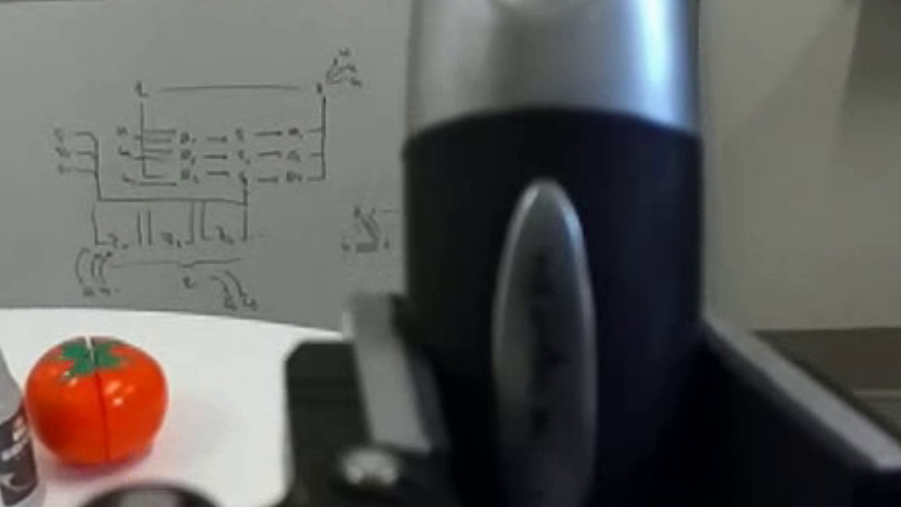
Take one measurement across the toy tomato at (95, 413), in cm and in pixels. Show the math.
Real size ≈ 5.2 cm
Opposite edges: (95, 339), (95, 464)
Size in pixels = 464 − 339 = 125 px
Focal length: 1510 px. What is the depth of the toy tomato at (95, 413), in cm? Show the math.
Depth = focal length × real size ÷ size in pixels = 1510 × 5.2 ÷ 125 = 62.8 cm
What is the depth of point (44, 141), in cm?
207.2
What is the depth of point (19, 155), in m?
2.082
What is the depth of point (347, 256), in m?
2.139
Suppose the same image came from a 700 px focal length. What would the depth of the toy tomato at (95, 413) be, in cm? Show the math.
Depth = focal length × real size ÷ size in pixels = 700 × 5.2 ÷ 125 = 29.1 cm
